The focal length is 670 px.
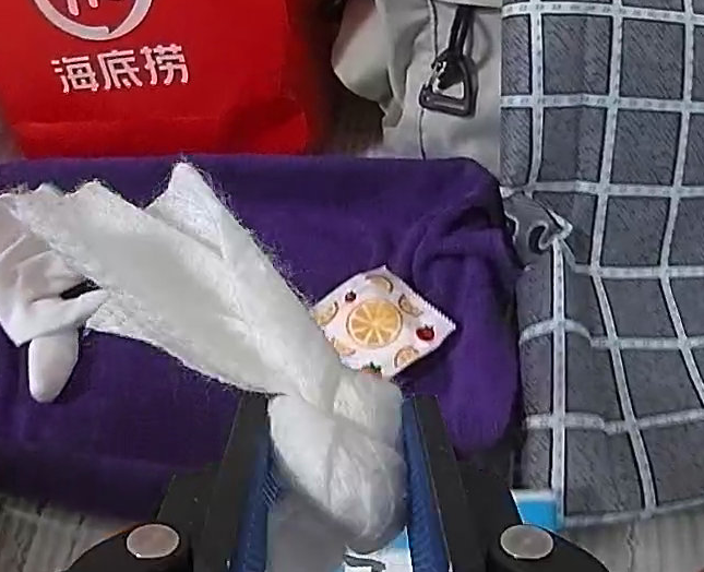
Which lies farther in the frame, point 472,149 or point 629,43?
point 472,149

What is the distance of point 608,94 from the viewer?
0.287 metres

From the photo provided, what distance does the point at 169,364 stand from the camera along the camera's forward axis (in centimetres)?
33.5

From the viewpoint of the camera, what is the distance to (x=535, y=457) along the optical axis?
0.262 meters

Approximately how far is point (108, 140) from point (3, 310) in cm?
14.6

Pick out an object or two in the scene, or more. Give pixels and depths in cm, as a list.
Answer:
- grey bag (422, 24): 36.3 cm
- white glove (21, 275): 34.8 cm
- purple towel (153, 419): 31.4 cm
- small fruit-print packet (381, 323): 32.7 cm

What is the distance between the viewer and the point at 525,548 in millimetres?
75

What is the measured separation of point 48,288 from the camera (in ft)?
1.165

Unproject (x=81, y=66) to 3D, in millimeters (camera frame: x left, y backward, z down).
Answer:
(171, -384, -137)

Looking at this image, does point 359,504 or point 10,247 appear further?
point 10,247

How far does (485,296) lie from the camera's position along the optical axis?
313 mm

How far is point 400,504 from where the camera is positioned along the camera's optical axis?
104 mm

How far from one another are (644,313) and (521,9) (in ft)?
0.512

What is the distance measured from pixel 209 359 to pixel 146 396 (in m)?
0.220

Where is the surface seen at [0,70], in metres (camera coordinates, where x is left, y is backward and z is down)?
(0.238, -0.394, -0.143)

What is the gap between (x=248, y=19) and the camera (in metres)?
0.353

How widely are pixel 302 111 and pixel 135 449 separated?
222mm

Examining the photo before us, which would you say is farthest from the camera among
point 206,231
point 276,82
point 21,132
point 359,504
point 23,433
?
point 21,132
